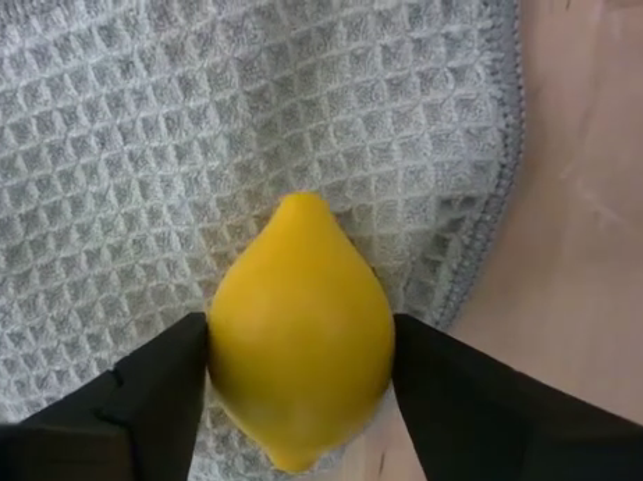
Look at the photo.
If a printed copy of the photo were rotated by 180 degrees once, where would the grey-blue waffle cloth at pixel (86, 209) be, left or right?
Right.

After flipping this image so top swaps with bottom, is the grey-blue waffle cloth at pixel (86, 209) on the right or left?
Left.

